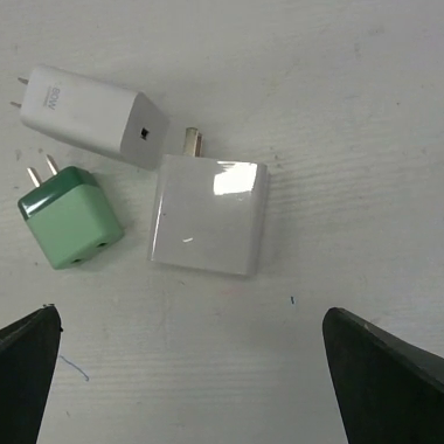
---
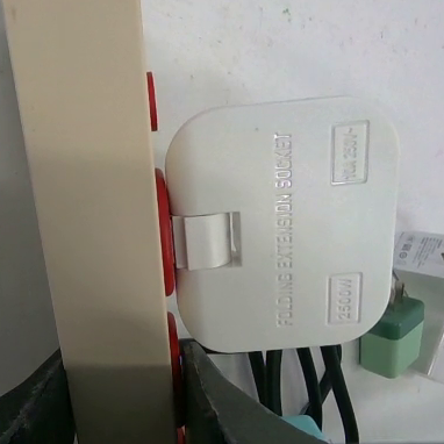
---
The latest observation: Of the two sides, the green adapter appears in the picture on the right.
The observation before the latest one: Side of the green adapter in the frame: left.
